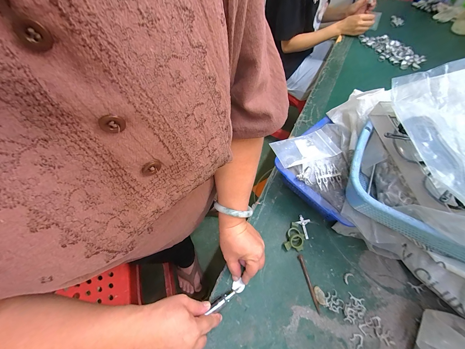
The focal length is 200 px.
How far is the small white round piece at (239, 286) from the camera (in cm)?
35.5
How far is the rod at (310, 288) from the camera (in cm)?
36.6
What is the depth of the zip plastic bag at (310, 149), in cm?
41.7
